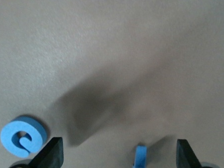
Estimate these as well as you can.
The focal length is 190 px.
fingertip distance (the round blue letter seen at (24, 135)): 8 cm
